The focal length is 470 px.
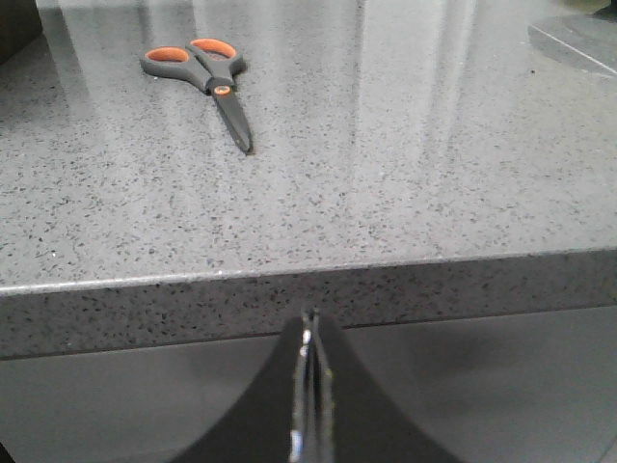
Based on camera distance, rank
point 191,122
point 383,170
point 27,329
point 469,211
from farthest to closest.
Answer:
point 191,122 > point 383,170 > point 469,211 > point 27,329

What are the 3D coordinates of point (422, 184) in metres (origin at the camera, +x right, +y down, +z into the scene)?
(0.059, -0.020, 0.253)

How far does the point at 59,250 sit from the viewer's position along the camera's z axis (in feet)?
0.686

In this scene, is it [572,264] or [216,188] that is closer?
[572,264]

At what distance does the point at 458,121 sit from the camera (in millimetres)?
316

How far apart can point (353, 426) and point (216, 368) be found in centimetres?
16.5

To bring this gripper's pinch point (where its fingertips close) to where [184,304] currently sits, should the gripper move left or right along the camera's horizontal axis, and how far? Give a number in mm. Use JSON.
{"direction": "left", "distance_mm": 55}

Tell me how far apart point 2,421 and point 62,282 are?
8.7cm

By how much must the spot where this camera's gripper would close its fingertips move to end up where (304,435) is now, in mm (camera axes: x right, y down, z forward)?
(-2, 1, -44)

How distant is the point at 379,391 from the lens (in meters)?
0.080

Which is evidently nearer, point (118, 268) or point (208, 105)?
point (118, 268)

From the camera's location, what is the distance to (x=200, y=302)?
0.202m

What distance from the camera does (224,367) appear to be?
222 millimetres

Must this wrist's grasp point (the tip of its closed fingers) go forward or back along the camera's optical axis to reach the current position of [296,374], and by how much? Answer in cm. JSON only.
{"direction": "back", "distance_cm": 3.2}

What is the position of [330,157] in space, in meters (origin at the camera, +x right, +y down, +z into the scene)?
(0.010, -0.037, 0.276)

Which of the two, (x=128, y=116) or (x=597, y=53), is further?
(x=597, y=53)

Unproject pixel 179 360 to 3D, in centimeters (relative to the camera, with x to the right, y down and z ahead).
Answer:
(-6.0, 6.3, 21.6)

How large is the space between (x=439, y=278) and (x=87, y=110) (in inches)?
10.21

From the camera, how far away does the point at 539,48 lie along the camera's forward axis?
1.438 ft

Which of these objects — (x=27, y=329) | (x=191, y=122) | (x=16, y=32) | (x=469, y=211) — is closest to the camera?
(x=27, y=329)

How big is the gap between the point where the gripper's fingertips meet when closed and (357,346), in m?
0.113

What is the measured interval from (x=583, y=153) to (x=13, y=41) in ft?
1.486

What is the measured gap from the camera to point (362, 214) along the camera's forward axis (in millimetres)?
232

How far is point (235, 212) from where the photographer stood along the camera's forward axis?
0.760 feet

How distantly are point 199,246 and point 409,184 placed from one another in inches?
4.53

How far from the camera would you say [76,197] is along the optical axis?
9.50 inches

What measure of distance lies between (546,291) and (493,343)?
0.036 meters
